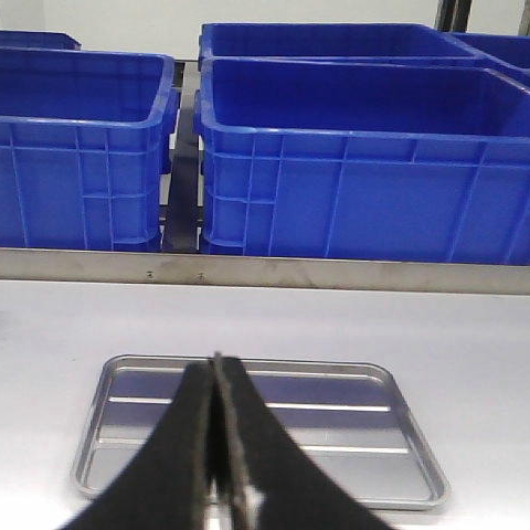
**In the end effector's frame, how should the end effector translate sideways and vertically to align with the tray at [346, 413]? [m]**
0.103 m to the right; 0.190 m down.

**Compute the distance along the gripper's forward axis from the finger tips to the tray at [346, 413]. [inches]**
9.9 in.

